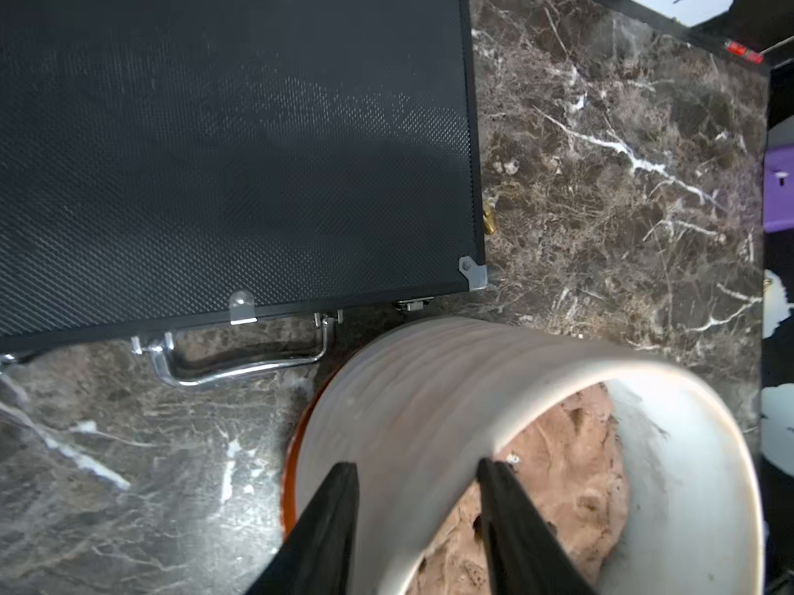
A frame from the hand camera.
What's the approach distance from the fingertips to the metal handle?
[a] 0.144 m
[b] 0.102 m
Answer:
b
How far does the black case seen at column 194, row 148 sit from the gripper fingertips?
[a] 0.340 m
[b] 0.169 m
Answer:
b
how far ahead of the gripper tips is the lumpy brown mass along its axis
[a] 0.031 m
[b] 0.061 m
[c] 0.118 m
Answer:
b
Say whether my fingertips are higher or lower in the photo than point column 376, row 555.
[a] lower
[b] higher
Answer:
b
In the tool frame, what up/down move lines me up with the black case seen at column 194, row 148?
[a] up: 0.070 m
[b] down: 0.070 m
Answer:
a
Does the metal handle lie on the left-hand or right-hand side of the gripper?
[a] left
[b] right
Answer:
a
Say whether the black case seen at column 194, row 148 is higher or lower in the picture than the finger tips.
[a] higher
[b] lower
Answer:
a
